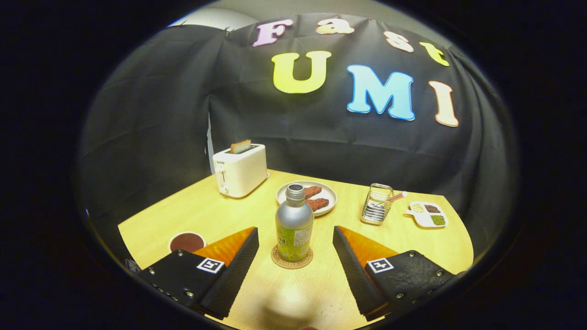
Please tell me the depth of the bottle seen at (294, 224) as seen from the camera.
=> The camera is 7.8 in from the bottle seen at (294, 224).
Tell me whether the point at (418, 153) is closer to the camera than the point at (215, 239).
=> nope
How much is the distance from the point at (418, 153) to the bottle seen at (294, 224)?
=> Approximately 26.2 in.
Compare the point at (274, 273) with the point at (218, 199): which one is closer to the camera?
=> The point at (274, 273) is closer.
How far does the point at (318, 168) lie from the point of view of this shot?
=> 29.2 in.
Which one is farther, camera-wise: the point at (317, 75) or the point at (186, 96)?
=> Farther: the point at (186, 96)
